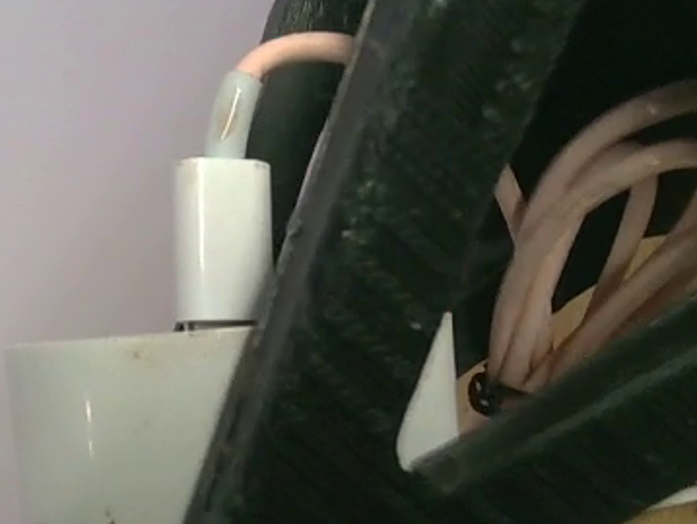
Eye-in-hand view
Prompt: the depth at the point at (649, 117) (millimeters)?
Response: about 101 millimetres

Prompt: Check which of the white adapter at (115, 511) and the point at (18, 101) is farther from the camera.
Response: the point at (18, 101)

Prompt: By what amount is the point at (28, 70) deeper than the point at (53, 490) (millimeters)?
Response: about 427 millimetres

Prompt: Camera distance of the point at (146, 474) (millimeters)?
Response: about 64 millimetres

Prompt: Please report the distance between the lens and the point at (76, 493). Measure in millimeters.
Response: about 64 millimetres

